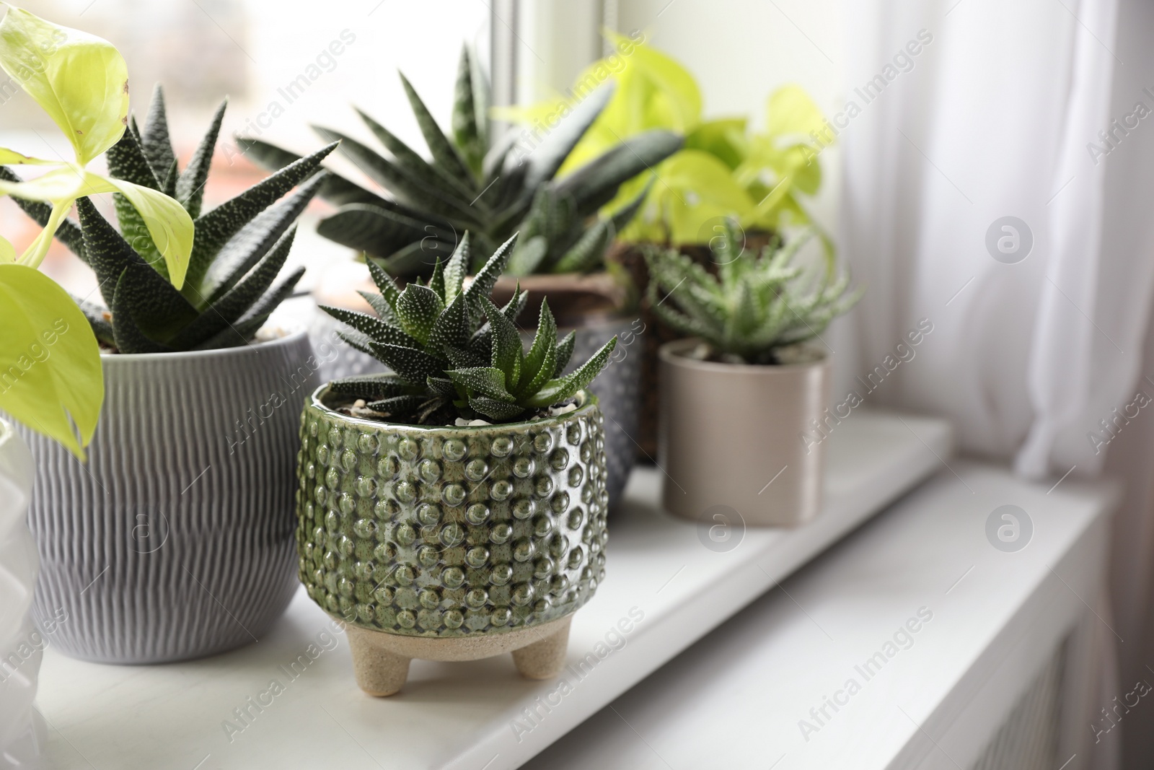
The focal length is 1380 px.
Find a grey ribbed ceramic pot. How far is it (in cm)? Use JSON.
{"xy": [174, 504], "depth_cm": 51.0}
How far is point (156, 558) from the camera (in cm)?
51.4
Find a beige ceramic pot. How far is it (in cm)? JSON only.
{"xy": [741, 439], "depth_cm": 68.0}
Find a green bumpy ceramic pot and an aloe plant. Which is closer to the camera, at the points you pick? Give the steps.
Green bumpy ceramic pot: pixel (451, 521), depth ≈ 47.7 cm
Aloe plant: pixel (482, 186), depth ≈ 65.2 cm
Comparison: 47.7 < 65.2
Closer: green bumpy ceramic pot
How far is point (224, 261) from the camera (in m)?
0.526
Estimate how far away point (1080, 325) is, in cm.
83.7
